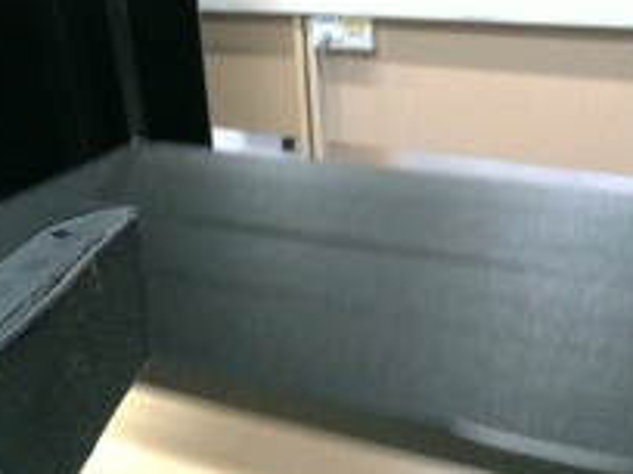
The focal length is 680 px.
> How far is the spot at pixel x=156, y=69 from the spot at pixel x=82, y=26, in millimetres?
177 millimetres
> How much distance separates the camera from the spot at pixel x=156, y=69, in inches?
58.1 inches
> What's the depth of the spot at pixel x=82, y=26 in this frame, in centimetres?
146.2 centimetres
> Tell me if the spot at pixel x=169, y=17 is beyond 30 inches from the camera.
yes
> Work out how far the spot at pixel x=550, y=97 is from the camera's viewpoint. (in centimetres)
139.4 centimetres
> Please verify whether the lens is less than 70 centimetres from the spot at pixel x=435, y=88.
no
